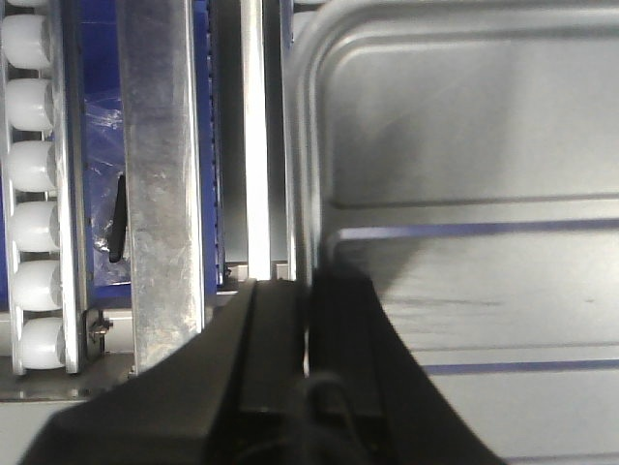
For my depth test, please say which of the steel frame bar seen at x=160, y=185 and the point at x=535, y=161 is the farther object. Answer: It would be the steel frame bar seen at x=160, y=185.
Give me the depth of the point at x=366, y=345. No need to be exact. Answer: 8 centimetres from the camera.
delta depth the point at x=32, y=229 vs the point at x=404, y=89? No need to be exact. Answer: Approximately 16 centimetres.
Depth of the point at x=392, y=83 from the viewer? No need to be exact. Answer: Around 12 centimetres.
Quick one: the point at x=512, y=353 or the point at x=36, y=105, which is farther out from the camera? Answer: The point at x=36, y=105 is the farther one.
